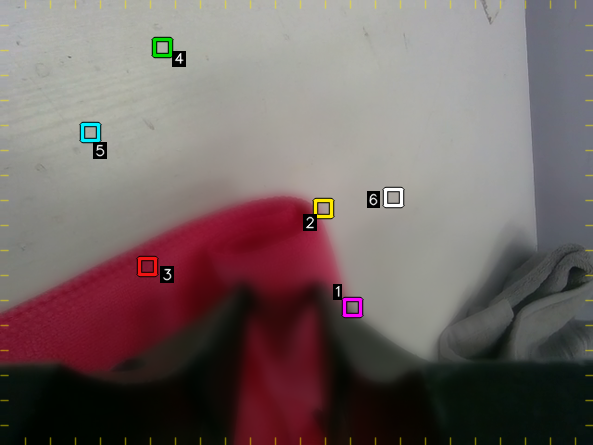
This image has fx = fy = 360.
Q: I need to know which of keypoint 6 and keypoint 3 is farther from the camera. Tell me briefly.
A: For keypoint 6 versus keypoint 3, the deeper object is keypoint 6.
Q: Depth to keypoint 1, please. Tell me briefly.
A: Keypoint 1 appears at a camera distance of 0.252 m.
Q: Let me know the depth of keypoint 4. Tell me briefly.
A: The camera is separated from keypoint 4 by 0.153 m.
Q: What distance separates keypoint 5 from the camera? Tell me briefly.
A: Keypoint 5 is at a depth of 0.140 m.
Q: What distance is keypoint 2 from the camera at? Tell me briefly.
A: By my estimate, keypoint 2 is 0.224 m from the camera.
